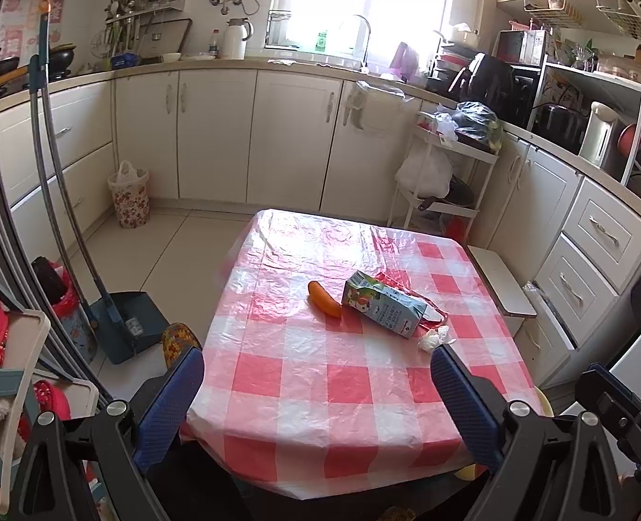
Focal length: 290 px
the bag at x=129, y=194-the crumpled white tissue at x=433, y=338 closer to camera: the crumpled white tissue
camera-to-red-and-white checked cloth at x=318, y=385 distance: 32 cm
the blue-green drink carton at x=384, y=309 depth (from camera): 41 cm
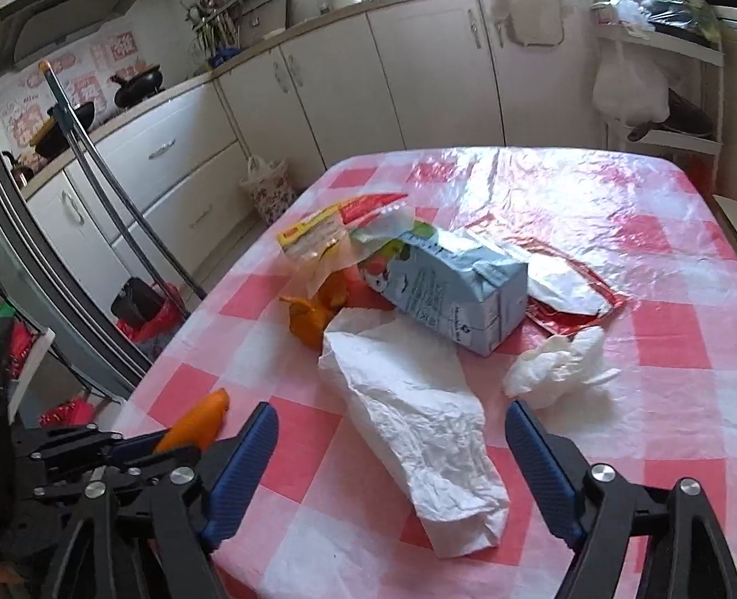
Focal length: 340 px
point x=414, y=303-the crumpled white paper bag at x=419, y=418 closer to camera: the crumpled white paper bag at x=419, y=418
camera-to-crumpled white tissue at x=561, y=366 distance: 14 cm
the red wrapper at x=572, y=295 depth (from camera): 18 cm
